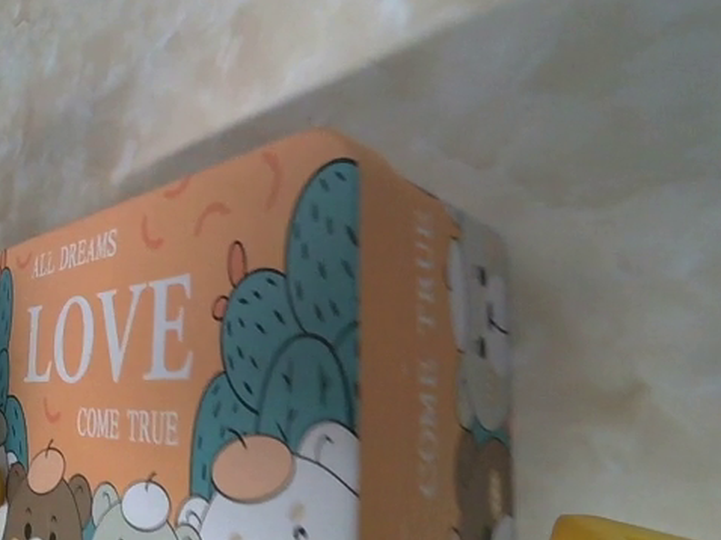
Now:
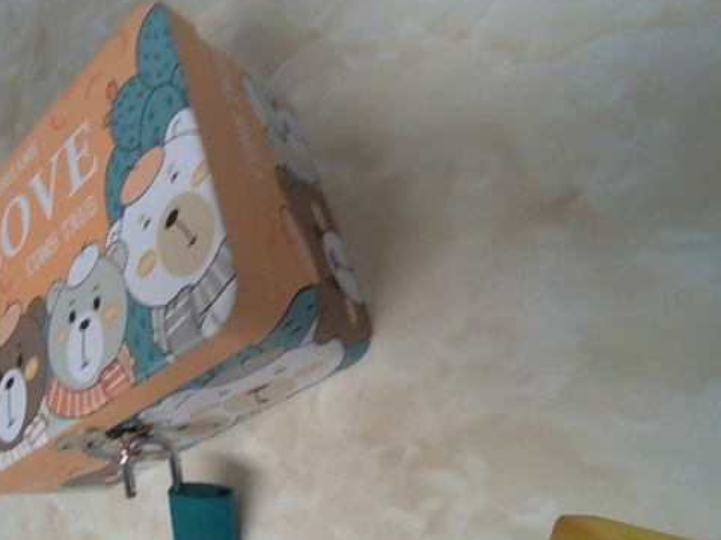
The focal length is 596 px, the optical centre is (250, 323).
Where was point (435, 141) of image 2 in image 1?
hidden
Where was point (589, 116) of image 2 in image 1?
[653, 287]
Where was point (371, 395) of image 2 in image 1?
out of view
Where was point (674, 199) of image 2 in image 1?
out of view
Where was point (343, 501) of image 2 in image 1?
out of view
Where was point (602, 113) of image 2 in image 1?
[671, 286]
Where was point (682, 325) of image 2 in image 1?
out of view
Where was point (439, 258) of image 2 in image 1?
hidden
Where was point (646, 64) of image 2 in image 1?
out of view
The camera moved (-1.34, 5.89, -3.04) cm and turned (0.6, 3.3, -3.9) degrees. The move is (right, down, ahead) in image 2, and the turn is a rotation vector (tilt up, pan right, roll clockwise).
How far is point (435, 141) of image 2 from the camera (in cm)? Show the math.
In image 1: hidden, so can't triangulate
Depth by eye ~ 20.1 cm
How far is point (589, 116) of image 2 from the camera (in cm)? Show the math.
In image 1: (653, 287)
Lens distortion: small
With the camera's turn undone = (653, 287) rotated by (-0.6, -3.3, 3.9) degrees = (606, 320)
Parallax in y = 320 - 116 = 204 px
Pixels from centre = 320 - 323 = -3 px
Depth = (focal length * move down - pixels from centre * move ahead) / parallax = (596 * 5.89 - (-3) * (-3.04)) / 204 = (3510.44 - 9.12) / 204 = 3501.32 / 204 = 17.2 cm
